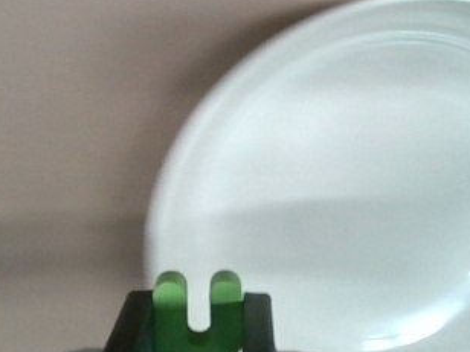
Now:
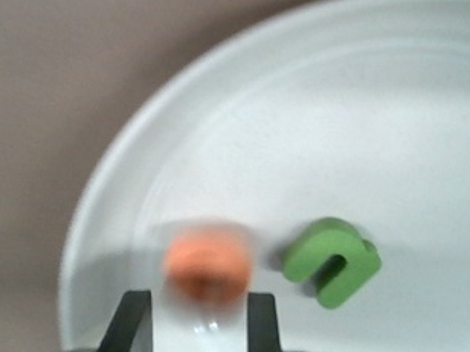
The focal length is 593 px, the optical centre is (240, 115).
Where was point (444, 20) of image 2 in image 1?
[420, 15]
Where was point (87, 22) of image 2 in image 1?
[151, 31]
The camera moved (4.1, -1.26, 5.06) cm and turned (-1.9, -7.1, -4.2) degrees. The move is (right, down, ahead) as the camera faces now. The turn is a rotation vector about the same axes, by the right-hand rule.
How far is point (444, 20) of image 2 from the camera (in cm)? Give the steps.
Same point in image 1: (420, 15)
Lens distortion: small
With the camera's turn undone = (420, 15) rotated by (1.9, 7.1, 4.2) degrees = (513, 6)
Parallax in x = 513 - 444 = 69 px
Pixels from centre = 513 - 240 = 273 px
Depth = (focal length * move right - pixels from centre * move ahead) / parallax = (593 * 4.1 - 273 * 5.06) / 69 = (2431.3 - 1381.38) / 69 = 1049.92 / 69 = 15.2 cm
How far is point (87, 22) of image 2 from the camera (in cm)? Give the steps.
Same point in image 1: (151, 31)
Lens distortion: small
With the camera's turn undone = (151, 31) rotated by (1.9, 7.1, 4.2) degrees = (232, 8)
Parallax in x = 232 - 87 = 145 px
Pixels from centre = 232 - 240 = -8 px
Depth = (focal length * move right - pixels from centre * move ahead) / parallax = (593 * 4.1 - (-8) * 5.06) / 145 = (2431.3 - (-40.48)) / 145 = 2471.78 / 145 = 17.0 cm
